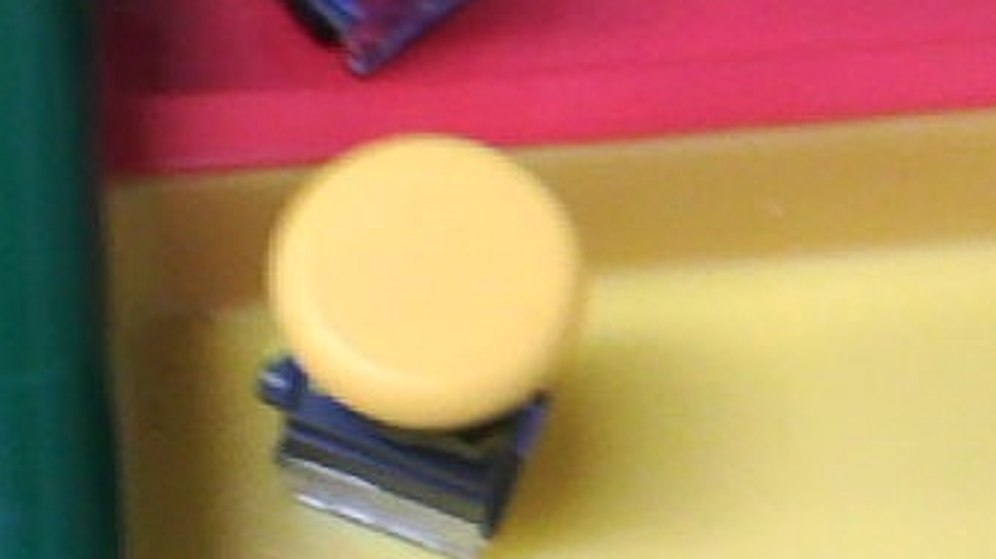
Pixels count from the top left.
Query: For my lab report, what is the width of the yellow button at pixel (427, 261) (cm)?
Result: 3.8
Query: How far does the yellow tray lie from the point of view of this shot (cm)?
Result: 25.7
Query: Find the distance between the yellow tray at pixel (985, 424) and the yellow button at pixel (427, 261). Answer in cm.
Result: 12.8
